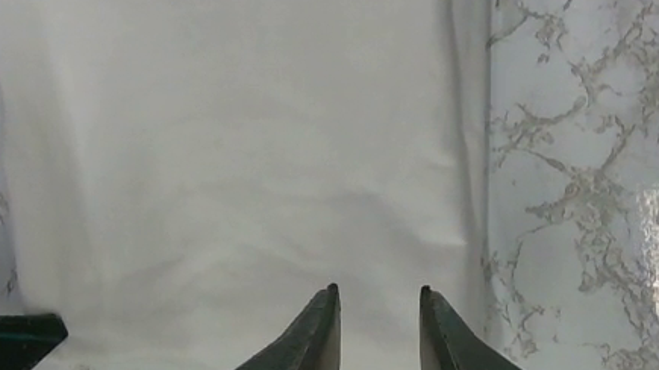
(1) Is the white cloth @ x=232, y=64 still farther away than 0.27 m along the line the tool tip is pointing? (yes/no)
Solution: no
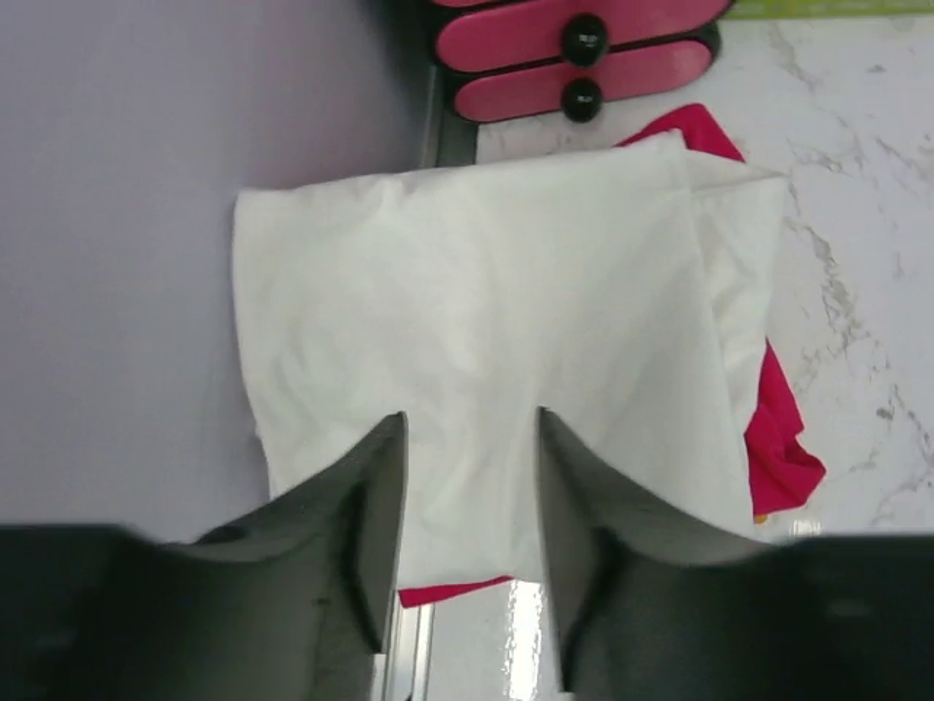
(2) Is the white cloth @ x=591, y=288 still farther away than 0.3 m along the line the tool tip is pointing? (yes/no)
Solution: no
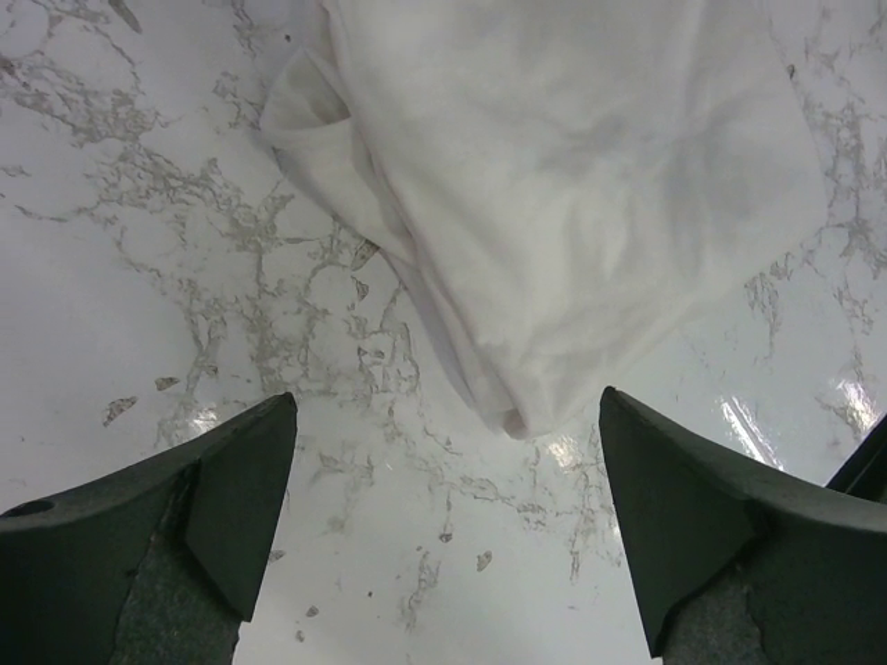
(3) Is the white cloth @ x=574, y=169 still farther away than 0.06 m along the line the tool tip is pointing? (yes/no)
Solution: yes
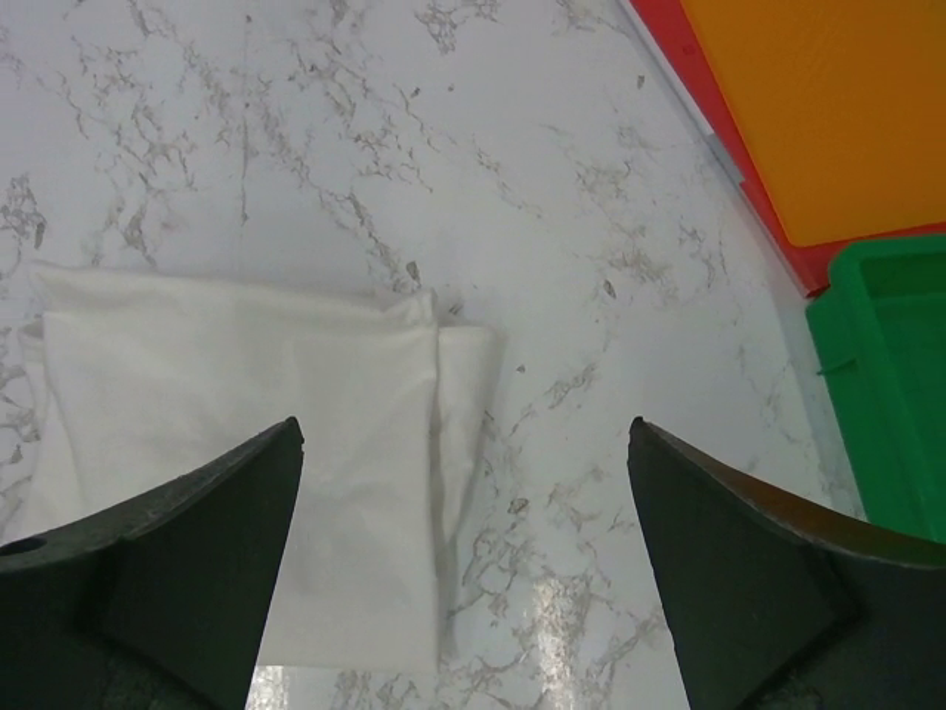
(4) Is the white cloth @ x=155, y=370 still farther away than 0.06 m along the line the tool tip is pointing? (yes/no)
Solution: yes
